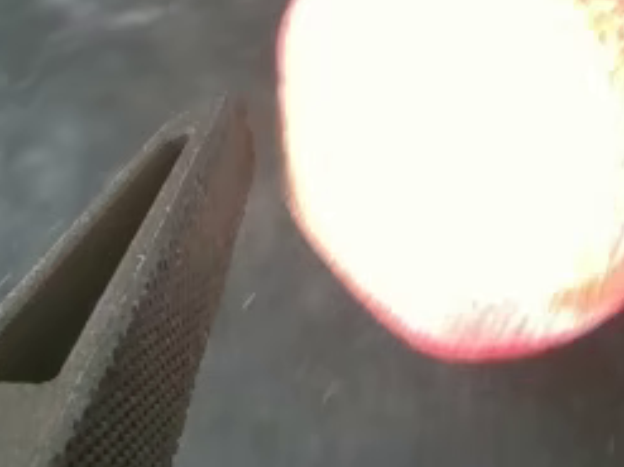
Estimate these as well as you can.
Q: how about the peach seen at (x=498, y=122), is it farther than 6.2 cm from the camera
Write 1 for yes and 0 for no.
A: 1
Q: Quick check: how far is the surface at (x=140, y=117) from the peach seen at (x=498, y=122) in cm?
A: 10.2 cm.
Q: how far away is the surface at (x=109, y=112) from the camera in this shot
I need it in cm.
A: 18.3 cm.
Q: How far off is the surface at (x=109, y=112) from the surface at (x=589, y=427) in cm?
A: 13.1 cm.
Q: Identify whichever of the surface at (x=534, y=137) and the surface at (x=589, y=427) lies farther from the camera.
A: The surface at (x=589, y=427).
Q: Quick sanity check: the surface at (x=468, y=102) more than 4 cm out from the camera? Write 1 for yes and 0 for no.
A: 1
Q: The surface at (x=322, y=39) is how far from the camera in cm?
A: 11.5 cm.
Q: Work out how far the surface at (x=536, y=82) is from the camera's viewpoint. I need it in cm.
A: 9.7 cm.
